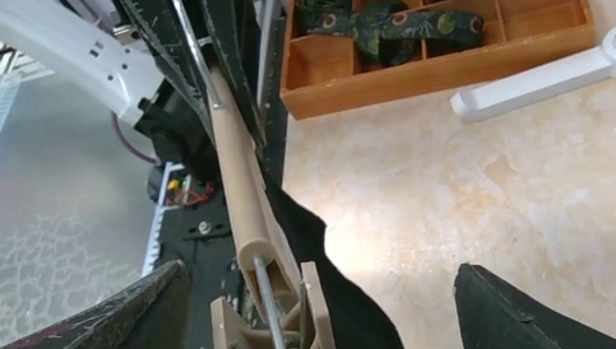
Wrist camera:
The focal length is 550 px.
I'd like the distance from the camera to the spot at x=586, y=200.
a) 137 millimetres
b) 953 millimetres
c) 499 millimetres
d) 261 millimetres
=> c
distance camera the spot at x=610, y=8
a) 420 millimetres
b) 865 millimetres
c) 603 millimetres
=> c
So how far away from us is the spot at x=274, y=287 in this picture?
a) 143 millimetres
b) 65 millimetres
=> a
